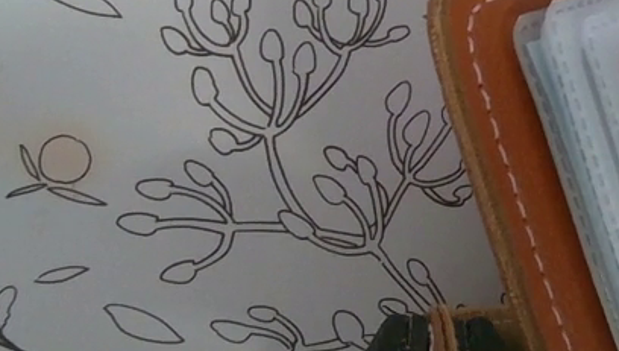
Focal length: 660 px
### What's the camera's distance to the point at column 188, row 88? (Unit: m) Answer in a sentence.
Looking through the camera, the point at column 188, row 88 is about 0.099 m away.

### Pick the nearer of the point at column 569, row 41 and the point at column 210, row 303. Answer in a sentence.
Of the point at column 569, row 41 and the point at column 210, row 303, the shallower in depth is the point at column 569, row 41.

### What's the camera's distance to the point at column 123, row 73? (Unit: m) Answer in a sentence.
The estimated depth of the point at column 123, row 73 from the camera is 0.098 m.

